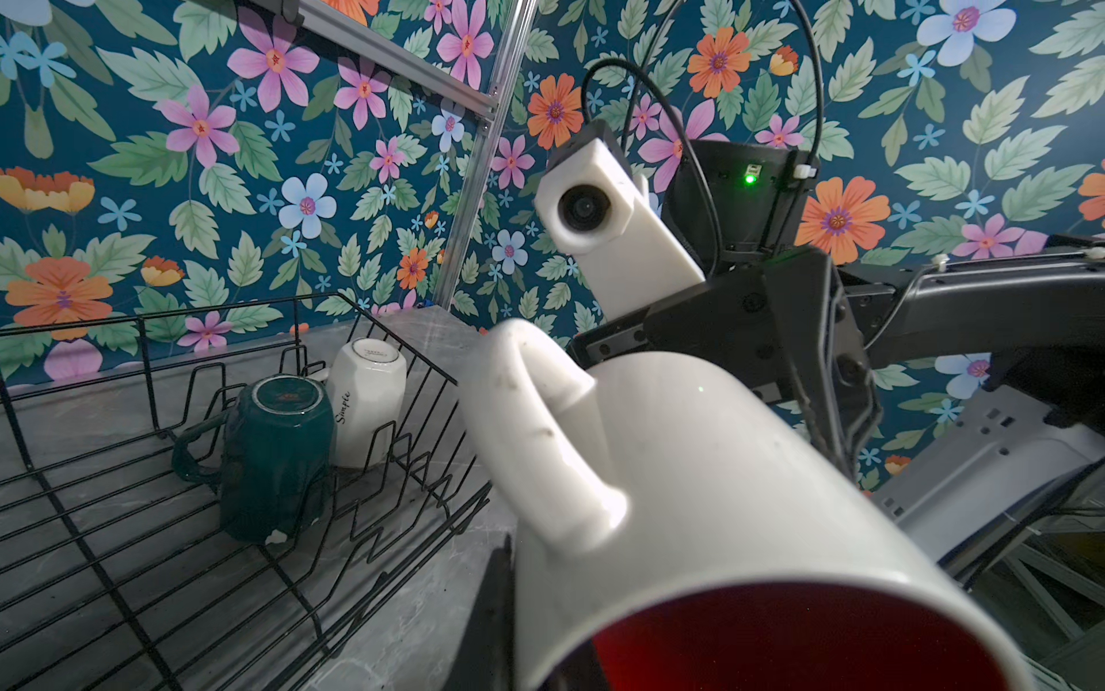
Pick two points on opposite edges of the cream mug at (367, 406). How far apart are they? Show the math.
Physical size ≈ 12.8 cm
Edges: (352, 341), (381, 462)
Apparent size = sqrt((381 - 352)^2 + (462 - 341)^2) = 124 px
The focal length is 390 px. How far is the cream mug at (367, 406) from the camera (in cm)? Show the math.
Distance from the camera = focal length * physical size / apparent size = 390 * 12.8 / 124 = 40.3 cm
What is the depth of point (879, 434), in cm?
60.1
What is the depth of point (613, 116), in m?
0.690
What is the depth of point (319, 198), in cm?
57.3
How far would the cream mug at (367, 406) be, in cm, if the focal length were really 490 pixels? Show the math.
Distance from the camera = focal length * physical size / apparent size = 490 * 12.8 / 124 = 50.6 cm
